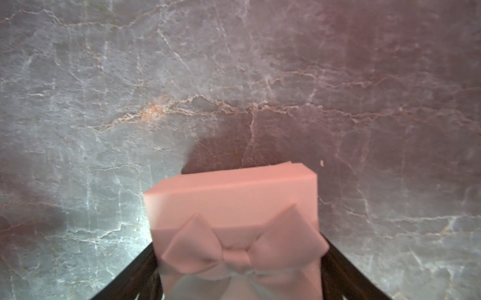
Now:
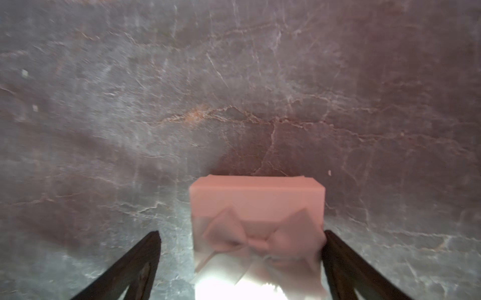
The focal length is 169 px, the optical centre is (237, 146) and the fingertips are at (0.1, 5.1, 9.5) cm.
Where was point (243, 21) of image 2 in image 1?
out of view
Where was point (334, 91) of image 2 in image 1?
[321, 65]
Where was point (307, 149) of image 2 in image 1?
[294, 139]
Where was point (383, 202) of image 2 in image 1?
[383, 189]
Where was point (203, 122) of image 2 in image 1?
[164, 118]
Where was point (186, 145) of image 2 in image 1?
[147, 150]
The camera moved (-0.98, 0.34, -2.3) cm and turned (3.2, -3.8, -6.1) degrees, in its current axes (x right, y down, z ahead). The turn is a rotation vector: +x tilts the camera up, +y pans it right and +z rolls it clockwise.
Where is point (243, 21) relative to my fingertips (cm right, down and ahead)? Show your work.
Match in image 1: out of view, so can't triangulate
Depth: about 12.4 cm
Right of the camera: about 0.4 cm
Down from the camera: about -8.6 cm
From the fingertips = (right, down, depth) - fingertips = (0.4, -8.6, 12.4) - (0.1, 5.1, 9.5) = (0.3, -13.7, 2.9) cm
Between the fingers? no
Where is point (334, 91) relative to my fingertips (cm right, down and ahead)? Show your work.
Match in image 1: (321, 65)
Lens distortion: small
Without the rotation = (321, 65) rotated by (-3.2, 3.8, 6.1) degrees = (341, 84)
Shift in x = 341 - 334 = 7 px, too small to triangulate
Depth: about 12.0 cm
Right of the camera: about 6.9 cm
Down from the camera: about -3.6 cm
From the fingertips = (right, down, depth) - fingertips = (6.9, -3.6, 12.0) - (0.1, 5.1, 9.5) = (6.8, -8.7, 2.5) cm
Between the fingers? no
